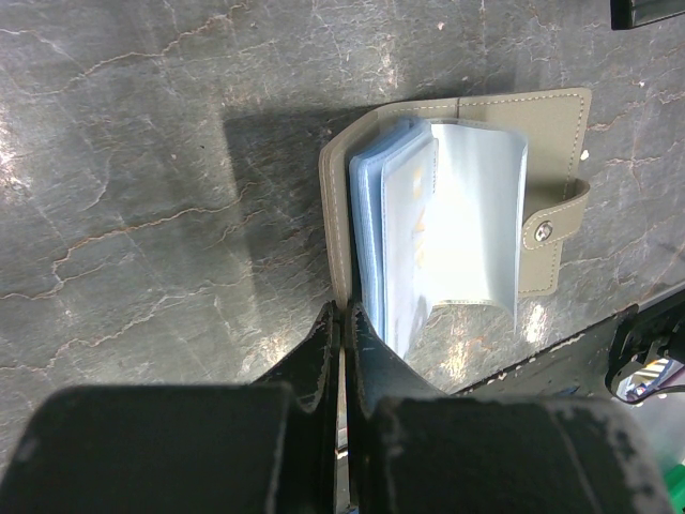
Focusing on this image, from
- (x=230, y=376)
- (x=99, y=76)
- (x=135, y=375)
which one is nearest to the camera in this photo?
(x=99, y=76)

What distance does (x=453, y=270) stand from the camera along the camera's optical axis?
20.0 cm

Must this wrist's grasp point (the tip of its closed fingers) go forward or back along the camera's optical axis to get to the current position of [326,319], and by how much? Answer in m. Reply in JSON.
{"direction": "back", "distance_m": 0.023}

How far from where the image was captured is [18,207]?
0.124m

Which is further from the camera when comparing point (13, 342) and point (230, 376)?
point (230, 376)

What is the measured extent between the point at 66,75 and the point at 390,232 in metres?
0.105

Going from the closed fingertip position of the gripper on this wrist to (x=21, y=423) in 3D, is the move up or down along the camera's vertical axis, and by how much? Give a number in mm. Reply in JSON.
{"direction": "down", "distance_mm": 40}

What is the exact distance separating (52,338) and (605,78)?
11.47 inches

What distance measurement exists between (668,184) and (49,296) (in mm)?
394

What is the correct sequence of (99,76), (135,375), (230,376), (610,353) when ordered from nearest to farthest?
(99,76) < (135,375) < (230,376) < (610,353)

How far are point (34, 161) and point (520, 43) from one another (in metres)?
0.199

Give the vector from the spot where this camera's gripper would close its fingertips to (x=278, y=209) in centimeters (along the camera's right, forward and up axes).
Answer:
(-2.6, 1.7, 3.9)

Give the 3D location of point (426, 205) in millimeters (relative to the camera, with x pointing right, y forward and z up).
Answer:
(31, 167, 21)

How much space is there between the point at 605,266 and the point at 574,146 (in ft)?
0.572

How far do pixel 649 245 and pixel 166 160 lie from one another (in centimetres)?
37.2

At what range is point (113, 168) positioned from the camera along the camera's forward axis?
13.2 cm

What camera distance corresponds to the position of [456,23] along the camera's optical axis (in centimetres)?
17.2

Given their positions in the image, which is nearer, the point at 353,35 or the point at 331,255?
the point at 331,255

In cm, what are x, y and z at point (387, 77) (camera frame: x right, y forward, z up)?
(1.6, 16.7, 7.2)

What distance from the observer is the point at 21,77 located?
0.113 meters

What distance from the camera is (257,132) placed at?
0.493ft

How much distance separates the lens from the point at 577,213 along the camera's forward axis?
18.7 centimetres

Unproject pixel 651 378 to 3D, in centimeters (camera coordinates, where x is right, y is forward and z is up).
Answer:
(31.5, 43.2, -12.5)

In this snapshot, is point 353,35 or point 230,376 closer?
point 353,35

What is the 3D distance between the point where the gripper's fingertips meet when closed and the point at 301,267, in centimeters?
4.1

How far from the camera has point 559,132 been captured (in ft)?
0.595

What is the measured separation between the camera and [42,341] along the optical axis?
14.2 cm
